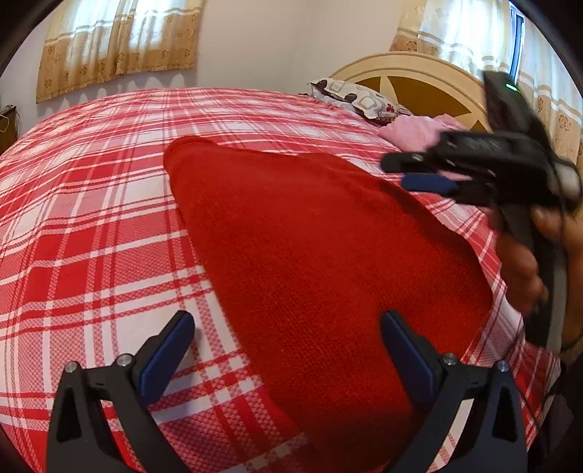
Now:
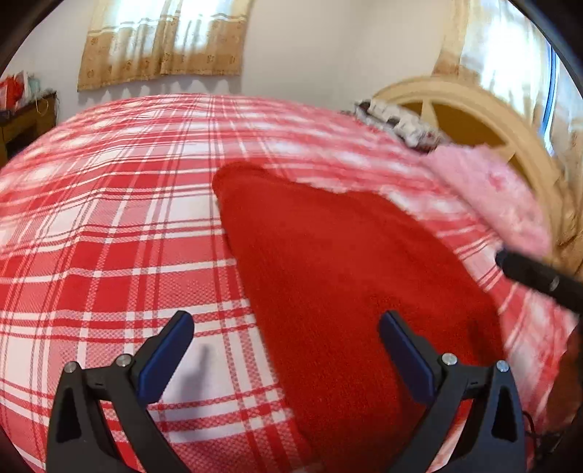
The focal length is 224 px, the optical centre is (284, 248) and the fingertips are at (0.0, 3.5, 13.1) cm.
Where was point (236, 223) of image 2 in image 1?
[186, 192]
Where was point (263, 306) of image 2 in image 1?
[220, 272]
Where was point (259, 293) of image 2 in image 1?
[216, 260]
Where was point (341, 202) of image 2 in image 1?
[294, 164]
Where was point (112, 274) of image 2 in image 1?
[71, 261]
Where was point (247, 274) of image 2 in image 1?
[201, 241]
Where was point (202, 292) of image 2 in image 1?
[156, 264]
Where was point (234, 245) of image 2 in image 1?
[185, 214]
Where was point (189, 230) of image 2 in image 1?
[143, 209]
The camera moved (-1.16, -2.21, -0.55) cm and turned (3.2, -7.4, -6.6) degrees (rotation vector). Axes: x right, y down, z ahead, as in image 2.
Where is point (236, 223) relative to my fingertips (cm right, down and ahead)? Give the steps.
Same point in image 1: (186, 192)
Lens distortion: too large to triangulate
Depth by eye ≈ 18.8 cm
Right of the camera = (x − centre x) × depth / focal length = (236 − 284) × 18.8 / 224 = -4.0 cm
Down from the camera = (y − centre y) × depth / focal length = (223 − 248) × 18.8 / 224 = -2.1 cm
From the fingertips = (right, down, depth) − fingertips = (-4.0, -2.1, 18.8) − (0.0, 3.5, 13.1) = (-4.0, -5.6, 5.7) cm
Would closing now pinch that exact spot? no
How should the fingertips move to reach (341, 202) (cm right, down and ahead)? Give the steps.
Same point in image 1: (294, 164)
Lens distortion: too large to triangulate
Depth by eye ≈ 24.3 cm
Right of the camera ≈ 6.4 cm
Down from the camera ≈ -5.2 cm
From the fingertips = (right, down, depth) − fingertips = (6.4, -5.2, 24.3) − (0.0, 3.5, 13.1) = (6.4, -8.7, 11.2) cm
Would closing now pinch that exact spot? no
